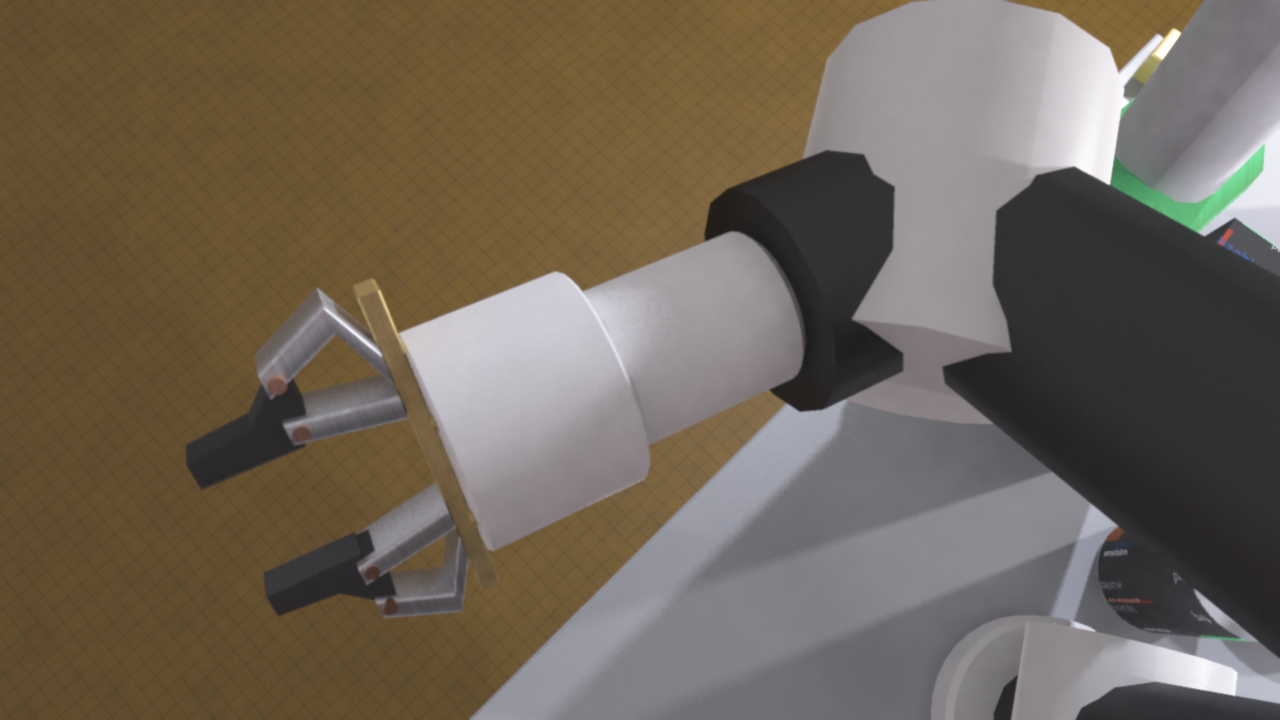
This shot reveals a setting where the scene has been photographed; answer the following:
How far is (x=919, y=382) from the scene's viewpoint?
0.295m

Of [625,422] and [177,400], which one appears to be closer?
[625,422]

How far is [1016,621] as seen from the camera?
1.813 ft

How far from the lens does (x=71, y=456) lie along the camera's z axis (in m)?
1.445

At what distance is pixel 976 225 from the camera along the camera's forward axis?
9.98 inches

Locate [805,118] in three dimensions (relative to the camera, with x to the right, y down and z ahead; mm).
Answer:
(296, -432, 1594)

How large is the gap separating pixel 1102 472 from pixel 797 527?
37.6 centimetres

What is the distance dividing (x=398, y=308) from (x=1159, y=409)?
1.401 meters

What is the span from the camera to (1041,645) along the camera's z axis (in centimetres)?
47.6

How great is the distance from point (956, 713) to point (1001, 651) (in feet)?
0.154

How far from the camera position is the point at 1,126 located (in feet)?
5.223

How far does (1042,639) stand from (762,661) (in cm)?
17.5

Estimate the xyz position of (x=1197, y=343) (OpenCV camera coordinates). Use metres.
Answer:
(0.134, -0.004, 0.214)

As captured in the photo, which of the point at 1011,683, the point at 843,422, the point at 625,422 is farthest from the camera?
the point at 843,422

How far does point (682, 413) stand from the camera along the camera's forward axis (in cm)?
26.0

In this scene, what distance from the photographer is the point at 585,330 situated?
0.786 feet

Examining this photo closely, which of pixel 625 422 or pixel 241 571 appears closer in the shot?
pixel 625 422

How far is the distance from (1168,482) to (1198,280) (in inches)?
2.03

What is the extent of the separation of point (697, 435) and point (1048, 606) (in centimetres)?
88.5

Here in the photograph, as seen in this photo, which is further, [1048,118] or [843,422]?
[843,422]

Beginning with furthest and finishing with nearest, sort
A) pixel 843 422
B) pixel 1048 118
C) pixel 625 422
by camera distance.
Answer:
pixel 843 422 → pixel 1048 118 → pixel 625 422

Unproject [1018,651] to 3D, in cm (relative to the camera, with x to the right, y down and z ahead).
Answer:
(23.2, 17.9, 54.5)

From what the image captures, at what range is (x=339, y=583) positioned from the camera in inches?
10.09
